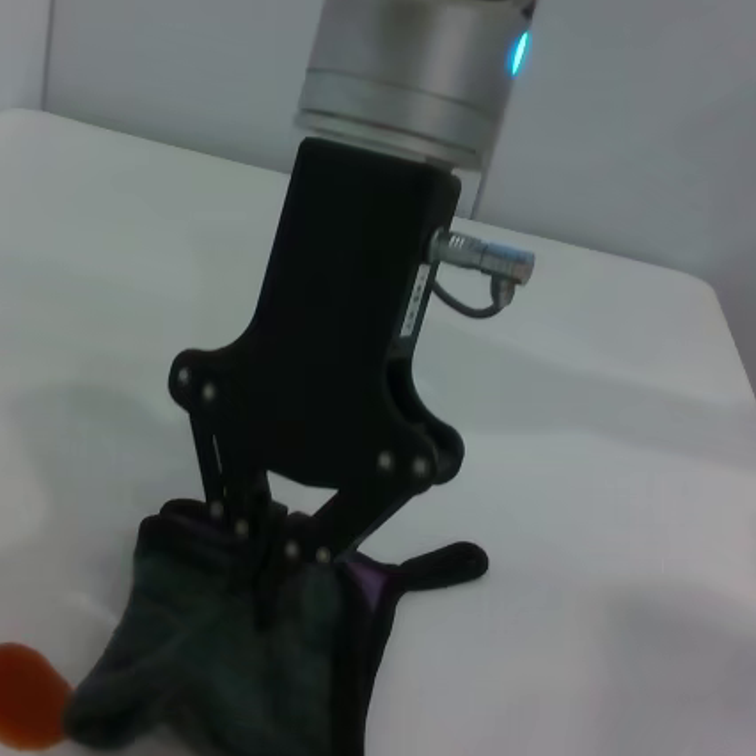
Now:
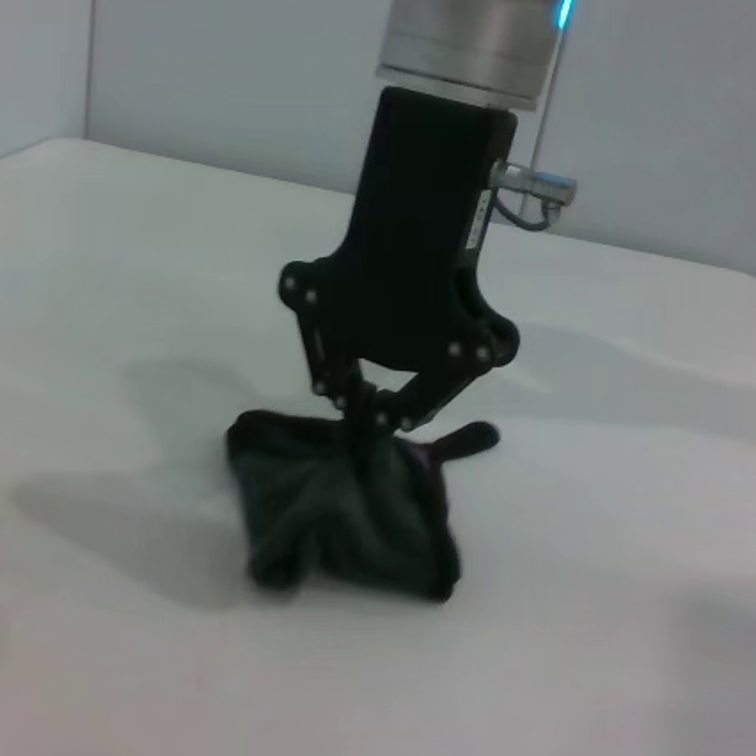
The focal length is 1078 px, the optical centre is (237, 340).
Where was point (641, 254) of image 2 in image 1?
[591, 252]
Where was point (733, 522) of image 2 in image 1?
[670, 528]
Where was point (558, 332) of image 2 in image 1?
[507, 329]
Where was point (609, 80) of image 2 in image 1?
[569, 78]
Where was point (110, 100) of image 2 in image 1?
[68, 70]
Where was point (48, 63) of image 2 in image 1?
[6, 29]
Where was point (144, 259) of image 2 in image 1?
[97, 238]
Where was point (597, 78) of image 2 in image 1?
[557, 75]
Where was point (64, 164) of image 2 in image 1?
[19, 134]
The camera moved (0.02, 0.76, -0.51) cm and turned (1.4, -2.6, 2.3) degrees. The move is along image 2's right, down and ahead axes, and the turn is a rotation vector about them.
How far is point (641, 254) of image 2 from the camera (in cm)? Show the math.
Same point in image 1: (591, 252)
Lens distortion: small
Without the rotation = (591, 252) rotated by (-1.4, 2.6, -2.3) degrees = (642, 262)
Shift in y = 262 - 254 = 8 px, too small to triangulate
Depth by eye ≈ 85.1 cm
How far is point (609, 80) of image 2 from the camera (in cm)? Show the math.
Same point in image 1: (569, 78)
Lens distortion: small
Without the rotation = (569, 78) rotated by (-1.4, 2.6, -2.3) degrees = (611, 88)
Shift in y = 88 - 80 = 8 px, too small to triangulate
Depth by eye ≈ 82.7 cm
